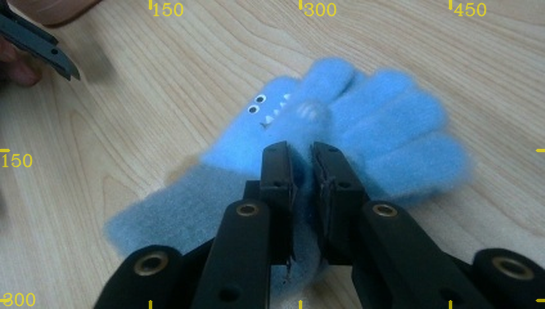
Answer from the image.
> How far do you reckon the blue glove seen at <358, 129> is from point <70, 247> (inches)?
Best guess: 5.9 in.
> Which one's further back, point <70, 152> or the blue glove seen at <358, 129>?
Point <70, 152>.
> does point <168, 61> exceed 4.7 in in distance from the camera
yes
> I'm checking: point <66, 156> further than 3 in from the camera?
yes
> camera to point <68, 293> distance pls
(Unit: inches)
I'd estimate 5.1 in.
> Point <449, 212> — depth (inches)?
About 4.4 in.
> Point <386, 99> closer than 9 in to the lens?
yes
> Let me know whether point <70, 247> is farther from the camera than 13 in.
no
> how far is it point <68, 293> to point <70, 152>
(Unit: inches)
Approximately 3.1 in.
